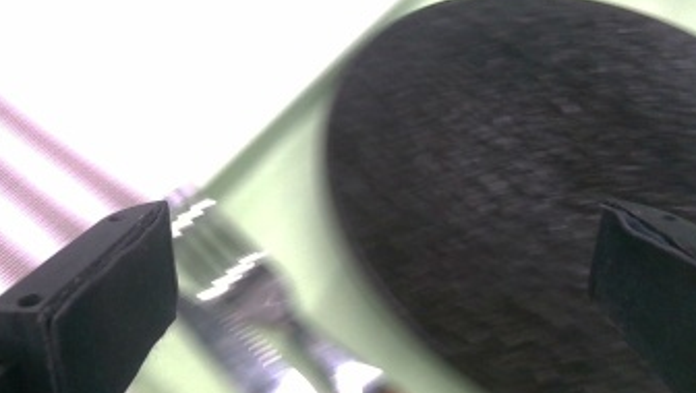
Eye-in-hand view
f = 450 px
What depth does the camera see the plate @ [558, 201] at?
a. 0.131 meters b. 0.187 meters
b

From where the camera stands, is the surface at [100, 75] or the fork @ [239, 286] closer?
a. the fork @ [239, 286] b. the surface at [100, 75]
a

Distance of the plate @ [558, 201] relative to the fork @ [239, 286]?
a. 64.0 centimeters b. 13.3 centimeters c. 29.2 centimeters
b

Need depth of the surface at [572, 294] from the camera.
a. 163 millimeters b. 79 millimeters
a

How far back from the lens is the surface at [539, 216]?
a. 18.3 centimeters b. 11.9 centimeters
a

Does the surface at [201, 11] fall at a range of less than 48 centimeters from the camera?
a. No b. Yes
b

